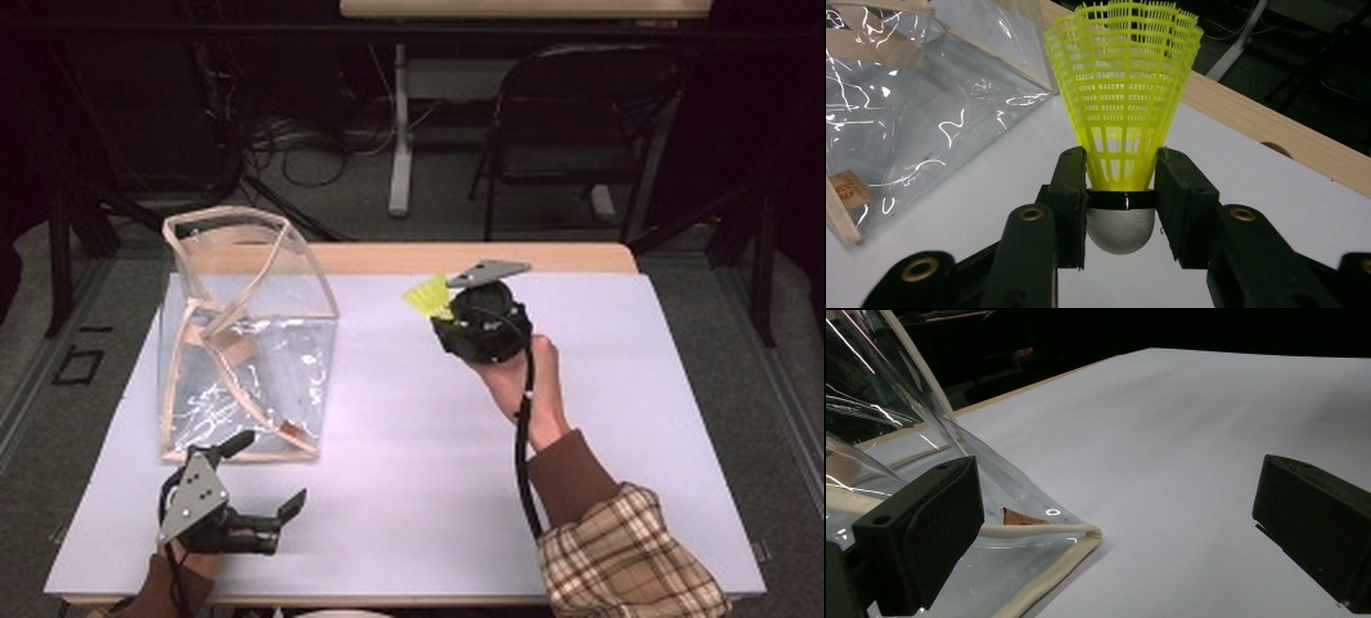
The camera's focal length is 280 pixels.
**Question:** Estimate how far from the lens the point at column 1228, row 235 is. (in cm) Tell me briefly.
**Answer:** Somewhere near 6.2 cm.

**Question:** Where along the depth axis is the point at column 1207, row 85, counting from the camera (cm)? Tell me briefly.
**Answer:** Around 41.0 cm.

**Question:** Tell me: the point at column 1245, row 100 or the point at column 932, row 229, which is nearer the camera? Answer in a sentence.
**Answer:** The point at column 932, row 229 is the nearer one.

**Question:** The point at column 1205, row 99 closer than the point at column 1253, row 227?
**Answer:** No

**Question:** Please give distance of the point at column 1228, row 235 from the point at column 1205, row 99. (in cm) Tell me briefly.
**Answer:** Around 36.5 cm, point to point.

